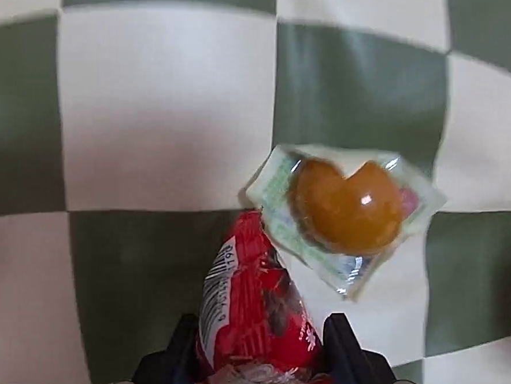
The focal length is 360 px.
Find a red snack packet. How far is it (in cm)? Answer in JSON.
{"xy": [252, 299], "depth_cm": 9.1}
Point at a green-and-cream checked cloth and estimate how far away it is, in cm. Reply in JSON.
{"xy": [171, 97], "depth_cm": 10.5}
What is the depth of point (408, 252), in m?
0.13
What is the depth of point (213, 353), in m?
0.09
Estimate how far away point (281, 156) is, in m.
0.12
